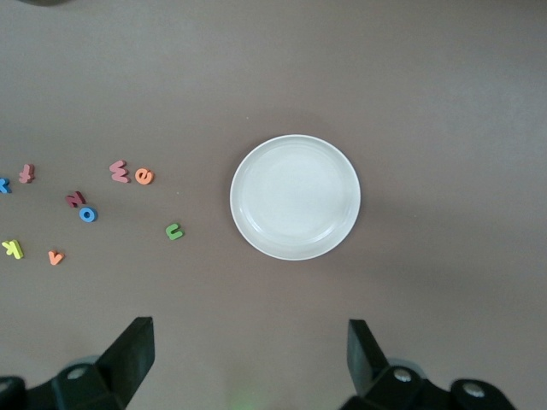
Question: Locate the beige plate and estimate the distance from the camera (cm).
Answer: 295,197, 52.4cm

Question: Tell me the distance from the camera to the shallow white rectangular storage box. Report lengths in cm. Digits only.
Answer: no shallow white rectangular storage box in view

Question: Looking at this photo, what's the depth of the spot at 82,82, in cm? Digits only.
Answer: 49.4

